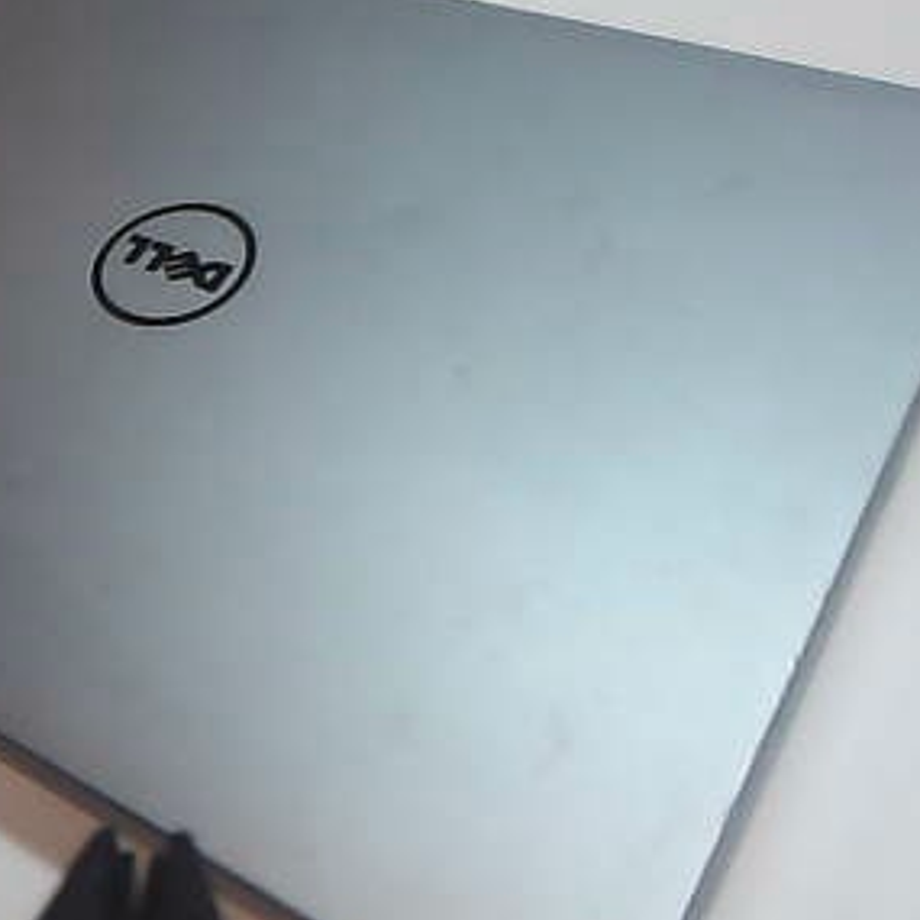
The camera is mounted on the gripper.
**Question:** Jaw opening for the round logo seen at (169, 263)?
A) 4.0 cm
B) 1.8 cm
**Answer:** A) 4.0 cm

